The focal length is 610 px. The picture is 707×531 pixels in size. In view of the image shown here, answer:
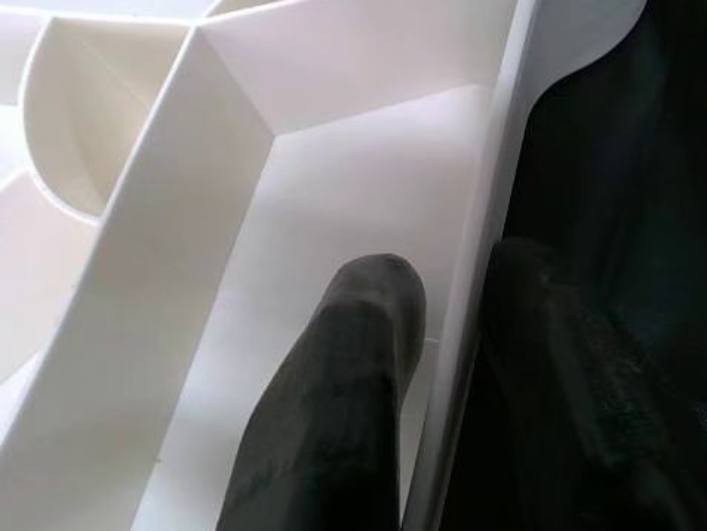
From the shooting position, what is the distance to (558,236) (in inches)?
4.54

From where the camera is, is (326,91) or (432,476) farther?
(326,91)

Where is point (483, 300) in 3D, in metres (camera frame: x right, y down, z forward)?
(0.019, 0.005, 0.086)

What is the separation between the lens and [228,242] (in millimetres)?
151

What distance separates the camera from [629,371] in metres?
0.06

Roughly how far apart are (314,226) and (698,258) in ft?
0.27

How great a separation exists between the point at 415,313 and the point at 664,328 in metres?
0.05

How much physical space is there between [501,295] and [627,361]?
0.072 ft

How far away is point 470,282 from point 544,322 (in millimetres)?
17

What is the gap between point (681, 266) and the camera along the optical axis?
10.5 cm

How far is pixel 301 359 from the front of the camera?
69 millimetres

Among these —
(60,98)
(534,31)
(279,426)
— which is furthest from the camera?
(60,98)

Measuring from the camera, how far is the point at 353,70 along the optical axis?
0.467ft

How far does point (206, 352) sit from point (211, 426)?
1.8cm

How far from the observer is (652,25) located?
127mm

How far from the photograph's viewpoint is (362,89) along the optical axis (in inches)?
5.83

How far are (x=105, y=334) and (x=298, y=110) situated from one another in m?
0.07

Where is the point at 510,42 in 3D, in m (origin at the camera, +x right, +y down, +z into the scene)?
(0.026, -0.037, 0.097)

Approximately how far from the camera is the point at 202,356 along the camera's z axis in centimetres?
14.2

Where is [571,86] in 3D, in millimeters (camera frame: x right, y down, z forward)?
(50, -41, 134)

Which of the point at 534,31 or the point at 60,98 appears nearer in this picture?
the point at 534,31

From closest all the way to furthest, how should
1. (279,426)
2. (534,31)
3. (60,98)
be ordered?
(279,426) < (534,31) < (60,98)

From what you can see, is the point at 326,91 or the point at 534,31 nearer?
the point at 534,31
